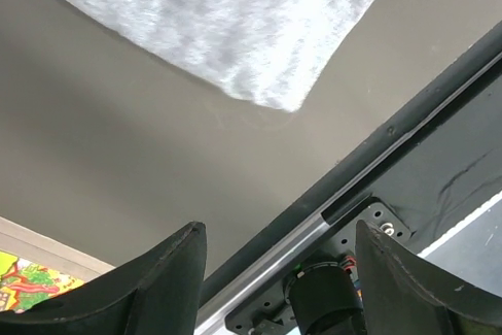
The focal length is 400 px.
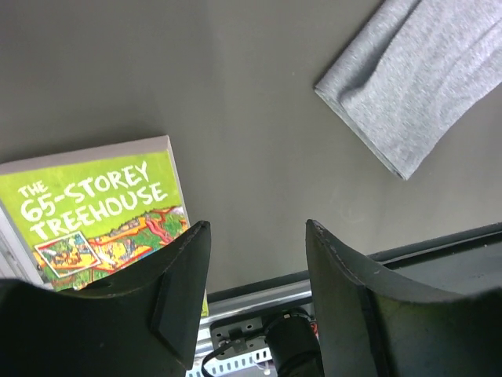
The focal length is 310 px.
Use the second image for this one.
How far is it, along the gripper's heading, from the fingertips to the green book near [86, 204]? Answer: It's 2.6 inches.
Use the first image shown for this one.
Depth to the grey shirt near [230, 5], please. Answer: Close to 9.5 inches.
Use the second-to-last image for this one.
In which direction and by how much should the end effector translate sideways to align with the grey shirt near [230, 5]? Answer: Estimate: 1.2 inches left.
